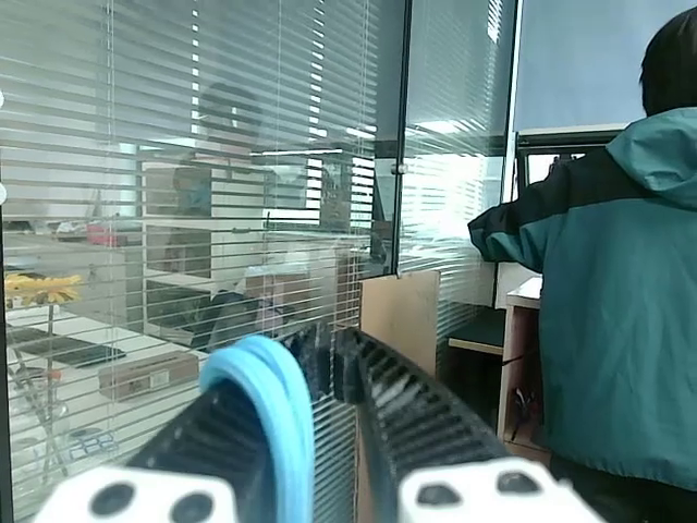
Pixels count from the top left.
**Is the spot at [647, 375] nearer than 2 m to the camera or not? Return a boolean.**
True

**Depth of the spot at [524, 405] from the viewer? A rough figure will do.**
Close to 132 cm.

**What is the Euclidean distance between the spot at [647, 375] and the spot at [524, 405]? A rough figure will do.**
52 cm or so.

